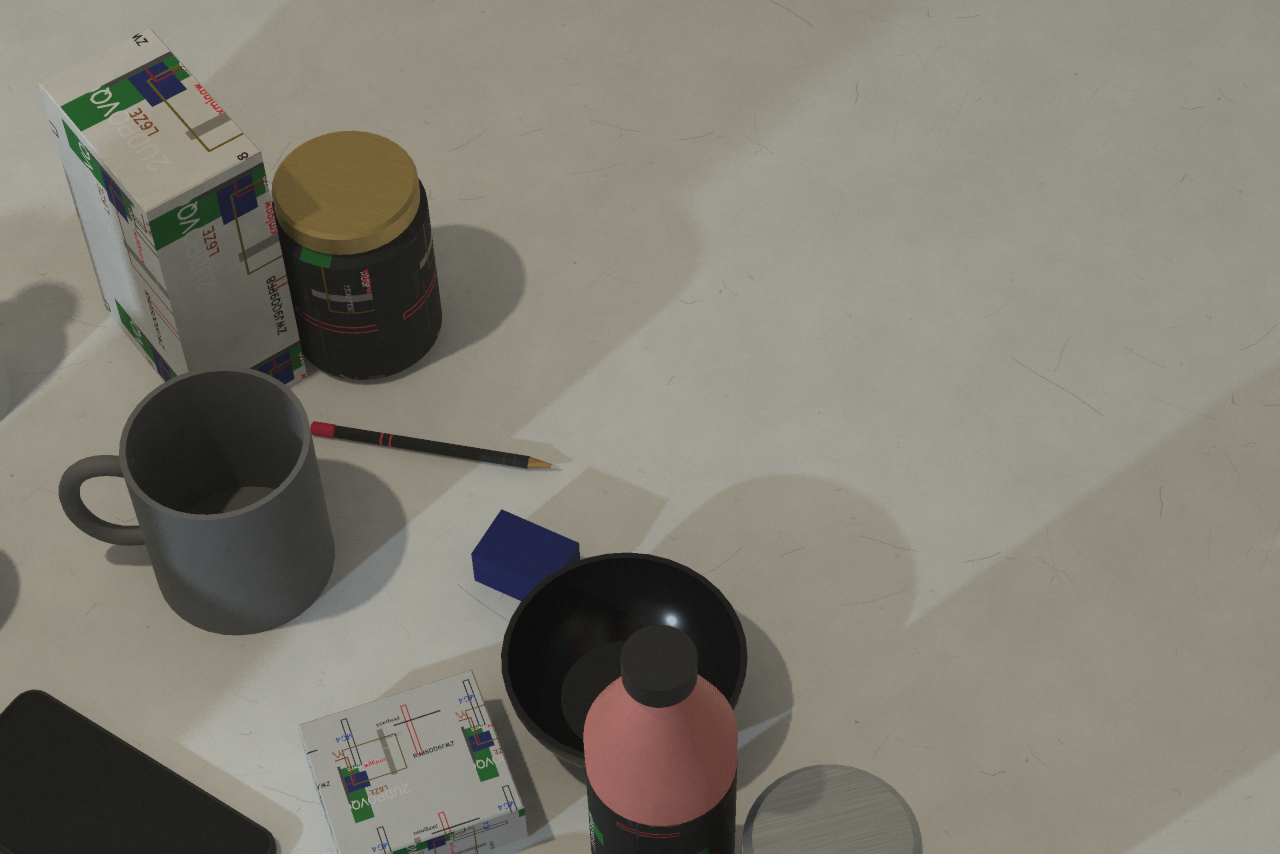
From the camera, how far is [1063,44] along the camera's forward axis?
4.707 feet

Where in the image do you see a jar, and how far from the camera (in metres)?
[357,254], 1.218 metres

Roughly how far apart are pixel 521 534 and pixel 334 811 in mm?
173

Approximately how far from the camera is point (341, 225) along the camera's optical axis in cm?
120.9

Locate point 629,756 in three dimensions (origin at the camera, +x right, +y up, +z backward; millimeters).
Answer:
(-4, -131, -987)

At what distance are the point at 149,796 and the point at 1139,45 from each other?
70.8 cm

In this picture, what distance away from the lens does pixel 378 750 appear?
1.133 metres

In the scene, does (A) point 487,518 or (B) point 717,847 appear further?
(A) point 487,518

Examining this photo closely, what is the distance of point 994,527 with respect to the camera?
123.6cm

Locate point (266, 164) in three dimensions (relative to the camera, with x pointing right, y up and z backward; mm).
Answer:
(-209, 147, -1390)

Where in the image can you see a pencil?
[427,446]

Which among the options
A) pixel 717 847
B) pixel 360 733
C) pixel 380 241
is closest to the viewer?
pixel 717 847

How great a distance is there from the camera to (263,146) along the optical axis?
139.8 centimetres

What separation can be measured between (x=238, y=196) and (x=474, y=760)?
288 mm

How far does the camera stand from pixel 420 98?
1418mm

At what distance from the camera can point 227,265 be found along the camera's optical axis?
120.0 cm

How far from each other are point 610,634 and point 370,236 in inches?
8.90

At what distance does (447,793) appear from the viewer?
1.119 m

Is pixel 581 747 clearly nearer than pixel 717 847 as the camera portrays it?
No
